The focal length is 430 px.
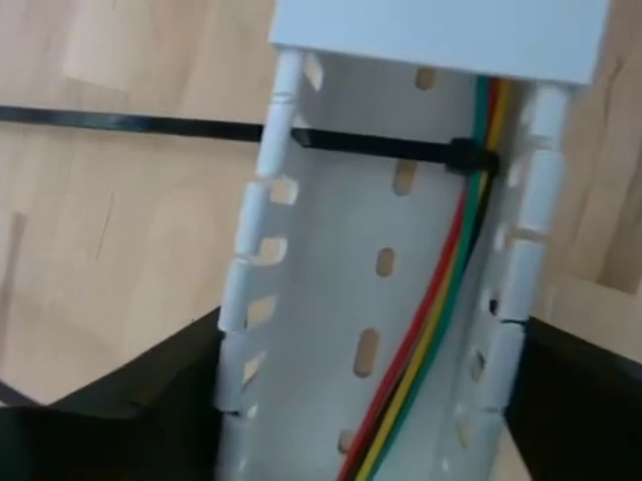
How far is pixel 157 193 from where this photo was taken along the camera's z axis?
12.9cm

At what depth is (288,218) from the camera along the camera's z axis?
0.101 metres

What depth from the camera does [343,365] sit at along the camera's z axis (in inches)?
4.22

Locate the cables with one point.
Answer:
(450, 294)

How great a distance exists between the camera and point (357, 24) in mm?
75

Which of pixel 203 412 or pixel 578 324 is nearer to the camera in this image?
pixel 203 412

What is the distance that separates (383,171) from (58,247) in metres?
0.105

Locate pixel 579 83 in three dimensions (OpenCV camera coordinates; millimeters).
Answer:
(42, -25, 69)

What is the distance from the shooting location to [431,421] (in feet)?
0.338

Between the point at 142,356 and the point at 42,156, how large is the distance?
100 mm

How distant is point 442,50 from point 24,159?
0.134 meters

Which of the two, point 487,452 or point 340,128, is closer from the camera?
point 487,452

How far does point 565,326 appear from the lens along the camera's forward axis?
10.6 cm

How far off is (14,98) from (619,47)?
175 millimetres

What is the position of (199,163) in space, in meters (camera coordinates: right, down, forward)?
(-0.035, -0.022, 0.126)

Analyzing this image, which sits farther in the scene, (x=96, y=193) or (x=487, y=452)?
(x=96, y=193)

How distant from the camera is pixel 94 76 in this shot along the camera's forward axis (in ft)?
0.438

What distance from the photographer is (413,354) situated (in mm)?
103
